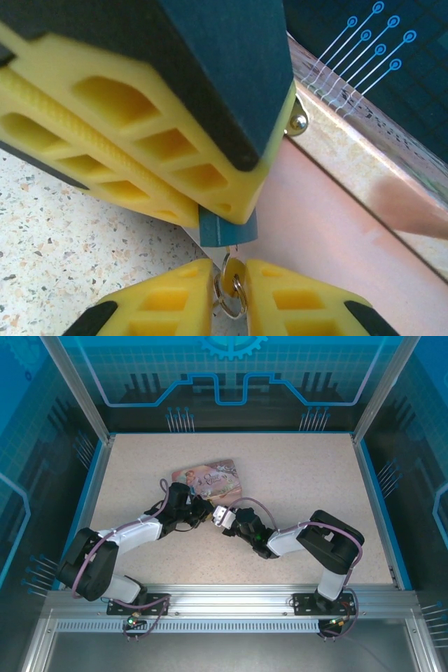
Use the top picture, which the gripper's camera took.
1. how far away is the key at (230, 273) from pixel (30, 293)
100 mm
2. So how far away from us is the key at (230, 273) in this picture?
92 mm
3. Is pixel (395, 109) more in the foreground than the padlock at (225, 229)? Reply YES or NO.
NO
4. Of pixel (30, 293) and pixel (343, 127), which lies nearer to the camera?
Pixel (343, 127)
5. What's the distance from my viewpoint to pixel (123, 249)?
157 mm
